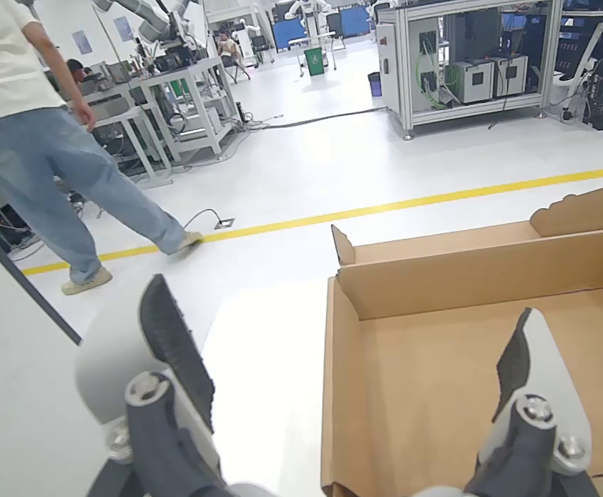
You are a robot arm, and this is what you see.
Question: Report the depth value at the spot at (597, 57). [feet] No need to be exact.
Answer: 8 feet

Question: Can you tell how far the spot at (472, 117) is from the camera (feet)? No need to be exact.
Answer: 10 feet

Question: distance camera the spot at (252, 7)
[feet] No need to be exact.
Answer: 18 feet

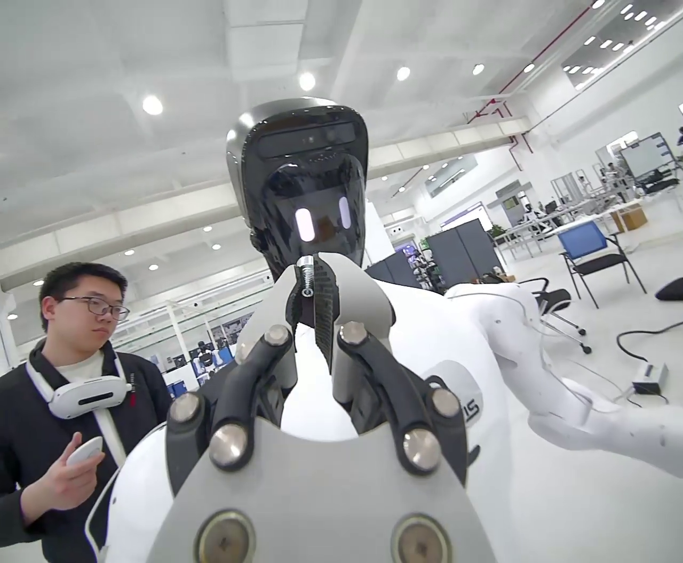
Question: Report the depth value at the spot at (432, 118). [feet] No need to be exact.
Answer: 20 feet

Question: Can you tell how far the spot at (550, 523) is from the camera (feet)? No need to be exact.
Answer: 3 feet

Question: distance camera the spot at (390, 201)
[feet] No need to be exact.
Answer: 23 feet

